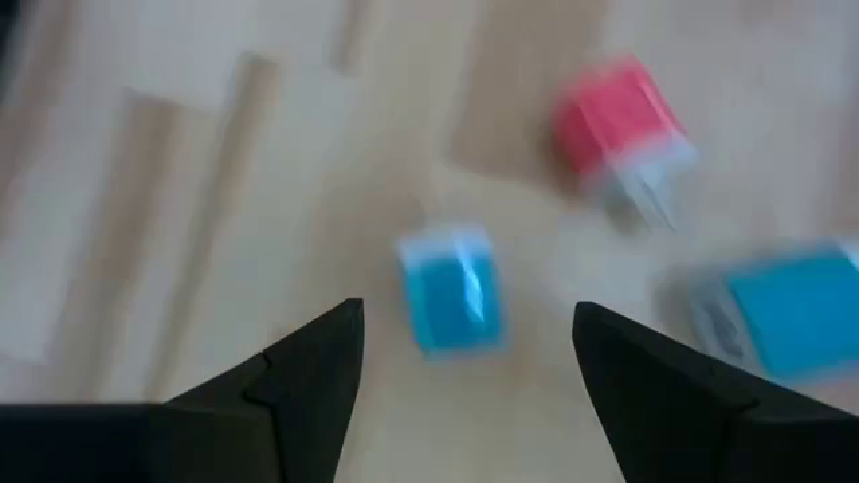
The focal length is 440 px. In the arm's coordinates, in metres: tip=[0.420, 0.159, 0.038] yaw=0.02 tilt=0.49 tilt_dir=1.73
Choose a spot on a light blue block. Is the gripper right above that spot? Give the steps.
Light blue block: at (451, 291)
Going straight down, the gripper lands at: (471, 315)
Gap right in the picture: about -0.005 m
Gap up in the picture: about 0.007 m
Picture right, in the arm's axes = (cos(yaw), sin(yaw)) = (cos(0.02), sin(0.02)) = (1.000, 0.020)
Picture up, in the arm's axes = (-sin(yaw), cos(yaw)) = (-0.020, 1.000)
Move = gap right * picture right + gap up * picture up = -0.005 * (1.000, 0.020) + 0.007 * (-0.020, 1.000) = (-0.005, 0.007) m
Goal = tip + move = (0.420, 0.159) + (-0.005, 0.007) = (0.415, 0.166) m
Length of the move = sqrt((-0.005)^2 + 0.007^2) = 0.009 m
Lined up (within 0.02 m)? 0.009 < 0.02, so yes
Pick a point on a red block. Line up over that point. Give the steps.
Red block: at (618, 124)
Going straight down, the gripper lands at: (471, 315)
Gap right in the picture: about 0.044 m
Gap up in the picture: about 0.056 m
Picture right, in the arm's axes = (cos(yaw), sin(yaw)) = (cos(0.02), sin(0.02)) = (1.000, 0.020)
Picture up, in the arm's axes = (-sin(yaw), cos(yaw)) = (-0.020, 1.000)
Move = gap right * picture right + gap up * picture up = 0.044 * (1.000, 0.020) + 0.056 * (-0.020, 1.000) = (0.043, 0.057) m
Goal = tip + move = (0.420, 0.159) + (0.043, 0.057) = (0.463, 0.216) m
Length of the move = sqrt(0.043^2 + 0.057^2) = 0.071 m
Already lined up (within 0.02 m)? 0.071 >= 0.02, so no
